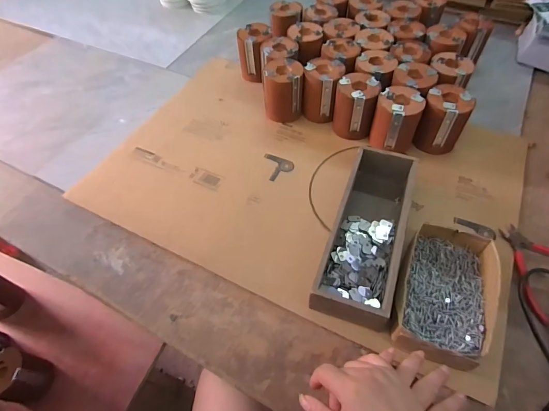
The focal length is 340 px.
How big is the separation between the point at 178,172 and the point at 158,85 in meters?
0.290

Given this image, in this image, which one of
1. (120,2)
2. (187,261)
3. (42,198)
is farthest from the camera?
(120,2)

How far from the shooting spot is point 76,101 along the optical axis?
0.788 m

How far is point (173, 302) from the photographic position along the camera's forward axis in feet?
1.683

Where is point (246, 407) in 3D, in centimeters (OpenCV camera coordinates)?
(-4.1, 29.7, 49.8)

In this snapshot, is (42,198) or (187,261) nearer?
(187,261)

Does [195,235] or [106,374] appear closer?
[195,235]

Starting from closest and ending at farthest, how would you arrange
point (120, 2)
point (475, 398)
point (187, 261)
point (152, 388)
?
point (475, 398)
point (187, 261)
point (152, 388)
point (120, 2)

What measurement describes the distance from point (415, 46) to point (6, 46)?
3.553 ft

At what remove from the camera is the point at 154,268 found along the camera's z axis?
546mm

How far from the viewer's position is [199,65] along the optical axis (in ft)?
2.765

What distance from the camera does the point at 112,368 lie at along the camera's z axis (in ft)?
2.249

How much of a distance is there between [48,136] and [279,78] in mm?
514

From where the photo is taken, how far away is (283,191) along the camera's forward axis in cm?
60.8

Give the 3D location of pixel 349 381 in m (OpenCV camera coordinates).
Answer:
(0.066, 0.156, 0.300)

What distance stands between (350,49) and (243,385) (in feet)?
2.075

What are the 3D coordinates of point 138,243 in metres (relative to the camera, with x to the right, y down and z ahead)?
(-0.229, 0.065, 0.570)

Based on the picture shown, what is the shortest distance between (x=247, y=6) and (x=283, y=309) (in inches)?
35.71

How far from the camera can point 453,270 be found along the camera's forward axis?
49.9 centimetres

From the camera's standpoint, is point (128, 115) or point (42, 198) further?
point (128, 115)

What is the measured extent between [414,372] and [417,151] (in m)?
0.425

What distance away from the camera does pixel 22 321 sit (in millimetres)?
733

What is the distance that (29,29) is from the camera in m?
0.999
